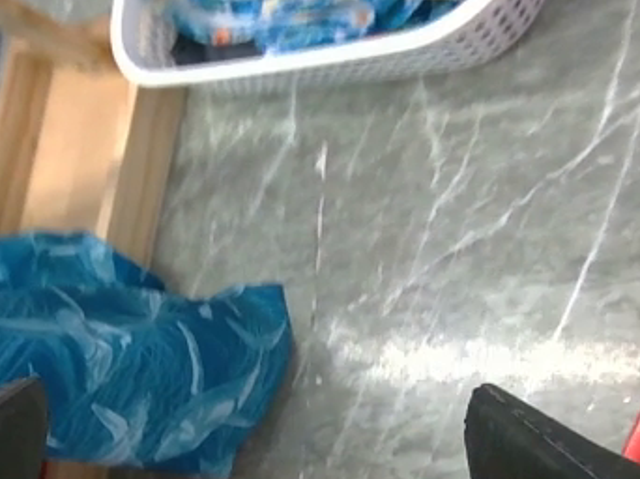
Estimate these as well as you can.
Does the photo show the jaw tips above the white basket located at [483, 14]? No.
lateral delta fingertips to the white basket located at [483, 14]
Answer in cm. Laterally, the white basket located at [483, 14] lies away from the gripper tips by 11.6 centimetres right.
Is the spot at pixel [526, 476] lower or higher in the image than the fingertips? In the image, the spot at pixel [526, 476] appears lower than the fingertips.
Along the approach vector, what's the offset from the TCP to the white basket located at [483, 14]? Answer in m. To be level with the white basket located at [483, 14], the gripper must still advance 0.299 metres.
